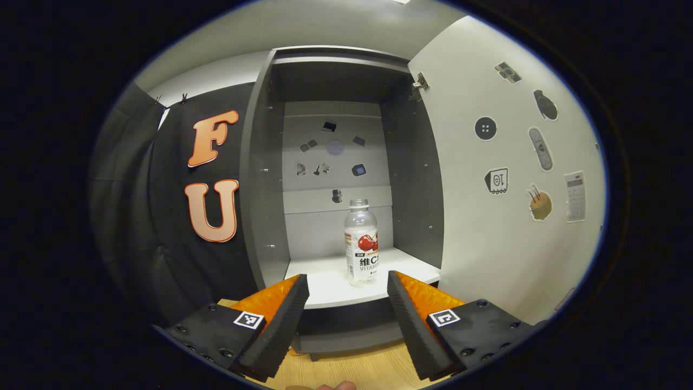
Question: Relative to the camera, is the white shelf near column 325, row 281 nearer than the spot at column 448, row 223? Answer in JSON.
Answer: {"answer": false}

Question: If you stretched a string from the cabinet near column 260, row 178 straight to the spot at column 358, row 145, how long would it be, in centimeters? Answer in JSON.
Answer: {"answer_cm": 38.4}

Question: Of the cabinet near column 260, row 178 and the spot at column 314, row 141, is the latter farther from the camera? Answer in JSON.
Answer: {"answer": true}

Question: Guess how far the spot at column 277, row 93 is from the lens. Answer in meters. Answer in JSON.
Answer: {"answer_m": 0.373}

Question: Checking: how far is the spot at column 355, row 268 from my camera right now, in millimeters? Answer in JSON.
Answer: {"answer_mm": 308}

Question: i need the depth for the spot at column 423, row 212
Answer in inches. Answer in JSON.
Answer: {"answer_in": 15.4}

